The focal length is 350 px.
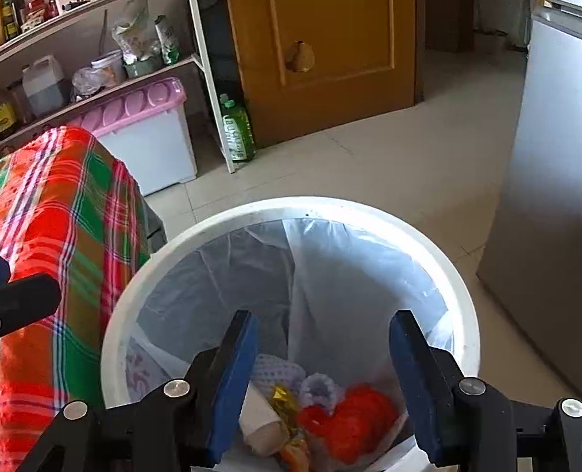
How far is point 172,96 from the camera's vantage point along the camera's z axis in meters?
1.050

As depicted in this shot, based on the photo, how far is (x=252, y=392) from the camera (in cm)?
29.3

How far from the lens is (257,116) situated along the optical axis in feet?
4.075

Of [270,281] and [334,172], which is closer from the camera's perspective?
[270,281]

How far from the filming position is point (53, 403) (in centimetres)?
14.8

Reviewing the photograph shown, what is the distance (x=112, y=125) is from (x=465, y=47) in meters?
2.570

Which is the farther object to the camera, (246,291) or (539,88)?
(539,88)

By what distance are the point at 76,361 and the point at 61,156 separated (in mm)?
278

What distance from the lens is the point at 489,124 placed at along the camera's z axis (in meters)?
1.331

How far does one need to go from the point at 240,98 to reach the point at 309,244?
1.067m

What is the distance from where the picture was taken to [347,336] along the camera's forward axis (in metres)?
0.319

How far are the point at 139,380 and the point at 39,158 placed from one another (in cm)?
34.3

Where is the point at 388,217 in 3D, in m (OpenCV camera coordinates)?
(0.073, -0.014, 0.261)

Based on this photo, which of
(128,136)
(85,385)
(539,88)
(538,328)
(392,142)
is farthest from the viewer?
(392,142)

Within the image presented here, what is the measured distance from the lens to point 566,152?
386mm

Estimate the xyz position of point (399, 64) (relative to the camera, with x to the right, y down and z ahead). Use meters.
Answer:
(0.445, -0.725, 1.317)

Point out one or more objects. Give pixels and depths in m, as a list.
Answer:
- white trash bin (461, 304): 0.192 m
- paper cup (261, 421): 0.267 m
- red crumpled wrapper (357, 421): 0.244 m

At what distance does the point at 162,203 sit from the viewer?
1.147m
